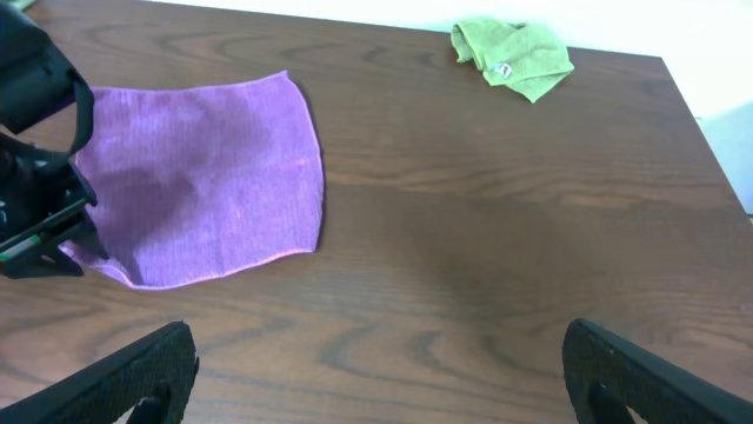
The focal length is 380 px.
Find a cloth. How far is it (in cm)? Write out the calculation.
Pixel: (515, 52)
Edges: (453, 29), (565, 75)
Size in the image = √((565 - 453)² + (75 - 29)²) = 121 px
True size ≈ 20.1 cm
Distance from the camera = focal length × true size / size in the image = 380 × 20.1 / 121 = 63.1 cm
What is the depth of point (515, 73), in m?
0.605
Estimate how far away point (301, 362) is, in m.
0.387
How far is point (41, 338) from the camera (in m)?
0.375
